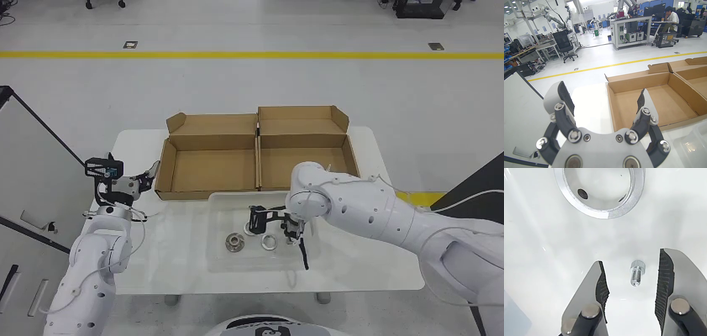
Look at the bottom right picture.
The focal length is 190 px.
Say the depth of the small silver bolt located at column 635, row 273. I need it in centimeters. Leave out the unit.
15.0
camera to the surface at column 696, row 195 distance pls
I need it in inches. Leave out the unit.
4.5
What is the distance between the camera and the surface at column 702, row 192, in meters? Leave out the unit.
0.111
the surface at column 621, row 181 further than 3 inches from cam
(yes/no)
yes
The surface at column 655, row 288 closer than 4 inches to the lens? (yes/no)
no
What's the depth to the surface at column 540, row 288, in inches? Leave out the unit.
7.8
